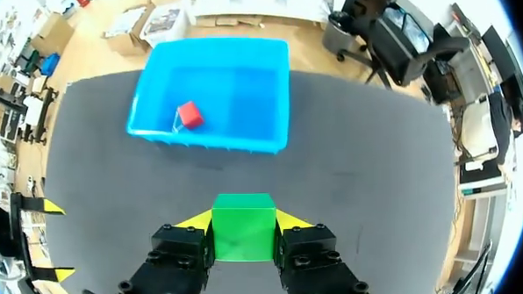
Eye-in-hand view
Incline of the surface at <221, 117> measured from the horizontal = 1 degree
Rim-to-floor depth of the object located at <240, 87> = 7cm
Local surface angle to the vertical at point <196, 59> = 5 degrees
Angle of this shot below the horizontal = 77 degrees
